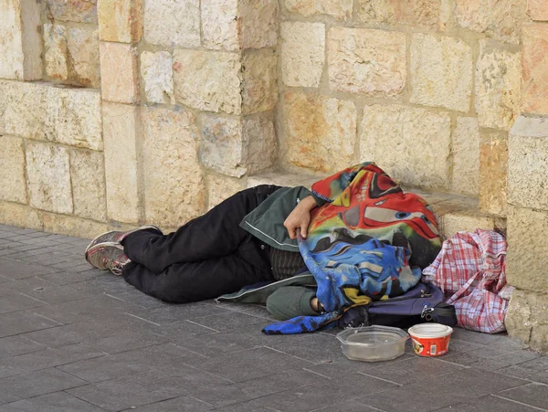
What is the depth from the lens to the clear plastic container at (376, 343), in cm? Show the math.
Opposite edges: (336, 337), (408, 337)
Real span parallel to the image plane ≈ 30.4 cm
Span in the image = 408 − 336 = 72 px
Focal length ≈ 1040 px
Depth = focal length × real span / span in the image = 1040 × 30.4 / 72 = 439.1 cm
